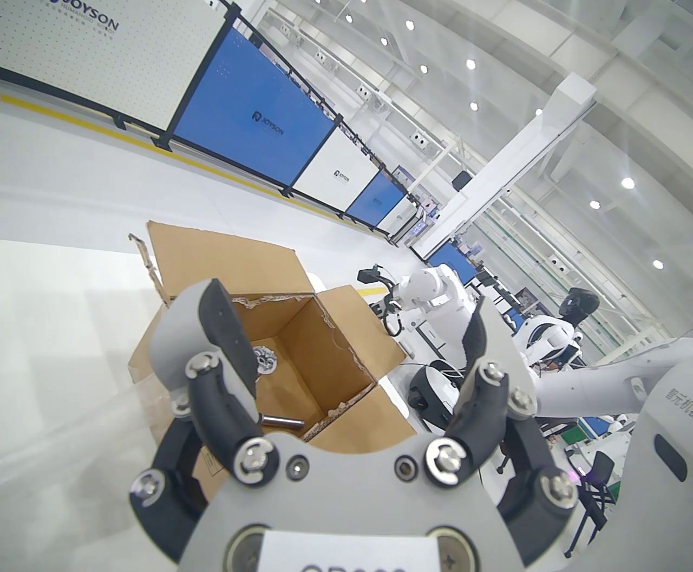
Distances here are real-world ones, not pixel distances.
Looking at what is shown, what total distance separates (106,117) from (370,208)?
372.5cm

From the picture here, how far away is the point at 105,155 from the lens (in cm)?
149.0

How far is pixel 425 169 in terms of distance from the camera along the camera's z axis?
597.4cm

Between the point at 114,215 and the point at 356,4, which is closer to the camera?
the point at 114,215

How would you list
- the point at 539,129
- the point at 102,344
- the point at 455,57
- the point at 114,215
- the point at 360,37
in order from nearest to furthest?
the point at 102,344 → the point at 114,215 → the point at 539,129 → the point at 455,57 → the point at 360,37

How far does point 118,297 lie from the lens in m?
0.424

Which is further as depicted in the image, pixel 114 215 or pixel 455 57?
pixel 455 57

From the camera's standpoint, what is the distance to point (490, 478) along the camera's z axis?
2018 mm

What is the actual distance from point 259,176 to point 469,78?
4.726m

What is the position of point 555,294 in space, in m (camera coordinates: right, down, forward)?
(4.811, 0.196, 5.951)

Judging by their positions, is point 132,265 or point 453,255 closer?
point 132,265

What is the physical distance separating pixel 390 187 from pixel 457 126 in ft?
8.956

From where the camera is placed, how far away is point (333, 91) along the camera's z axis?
5.533 metres

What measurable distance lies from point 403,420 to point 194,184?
2280mm

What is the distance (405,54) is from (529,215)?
4.627 metres

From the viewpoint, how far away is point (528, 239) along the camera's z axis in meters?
6.206

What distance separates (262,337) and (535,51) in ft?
19.003

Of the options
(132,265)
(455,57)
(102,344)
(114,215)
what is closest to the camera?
(102,344)

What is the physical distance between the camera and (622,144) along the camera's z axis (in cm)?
388.1

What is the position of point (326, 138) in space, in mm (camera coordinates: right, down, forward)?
(-299, -1731, 2996)

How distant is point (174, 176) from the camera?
185.7 centimetres

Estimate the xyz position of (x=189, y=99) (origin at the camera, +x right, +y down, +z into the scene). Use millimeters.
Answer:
(-1244, -1426, 1875)

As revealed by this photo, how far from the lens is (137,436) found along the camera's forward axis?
321mm
